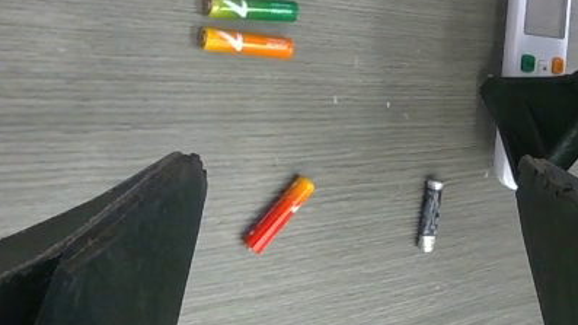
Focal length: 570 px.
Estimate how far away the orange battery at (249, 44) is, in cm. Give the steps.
Physical size ≈ 4.4 cm
Endpoints: (198, 37), (293, 51)
Apparent size = √((293 − 198)² + (51 − 37)²) = 96 px
Depth = focal length × physical size / apparent size = 570 × 4.4 / 96 = 26.1 cm
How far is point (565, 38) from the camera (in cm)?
36.1
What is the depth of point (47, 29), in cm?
21.8
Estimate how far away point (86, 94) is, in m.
0.23
